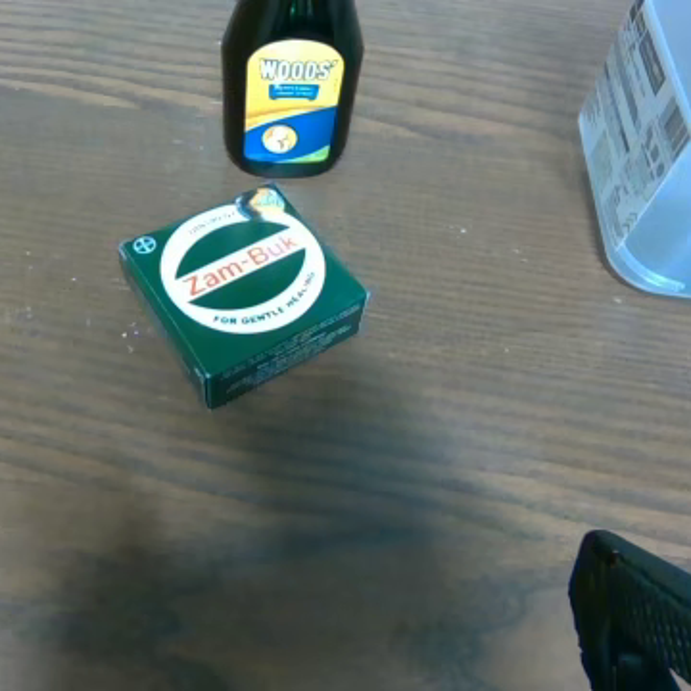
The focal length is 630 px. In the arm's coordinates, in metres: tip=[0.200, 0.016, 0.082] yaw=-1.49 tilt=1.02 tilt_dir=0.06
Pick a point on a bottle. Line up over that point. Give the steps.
Bottle: pixel (292, 41)
Spot straight below the gripper: (242, 645)
Gap right in the image ≈ 0.011 m
Gap up in the image ≈ 0.186 m
Image right, in the arm's axes = (cos(yaw), sin(yaw)) = (cos(-1.49), sin(-1.49)) = (0.081, -0.997)
Image up, in the arm's axes = (-sin(yaw), cos(yaw)) = (0.997, 0.081)
Move = gap right × image right + gap up × image up = 0.011 × (0.081, -0.997) + 0.186 × (0.997, 0.081) = (0.186, 0.004) m
Target = tip + move = (0.200, 0.016) + (0.186, 0.004) = (0.386, 0.020) m
Distance to move = √(0.186² + 0.004²) = 0.186 m
Lined up to begin with (within 0.02 m)? 0.186 ≥ 0.02, so no
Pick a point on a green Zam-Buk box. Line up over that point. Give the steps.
Green Zam-Buk box: pixel (254, 296)
Spot straight below the gripper: (242, 645)
Gap right in the image ≈ 0.000 m
Gap up in the image ≈ 0.103 m
Image right, in the arm's axes = (cos(yaw), sin(yaw)) = (cos(-1.49), sin(-1.49)) = (0.081, -0.997)
Image up, in the arm's axes = (-sin(yaw), cos(yaw)) = (0.997, 0.081)
Move = gap right × image right + gap up × image up = 0.000 × (0.081, -0.997) + 0.103 × (0.997, 0.081) = (0.103, 0.008) m
Target = tip + move = (0.200, 0.016) + (0.103, 0.008) = (0.303, 0.024) m
Distance to move = √(0.103² + 0.008²) = 0.103 m
Lined up to begin with (within 0.02 m)? 0.103 ≥ 0.02, so no
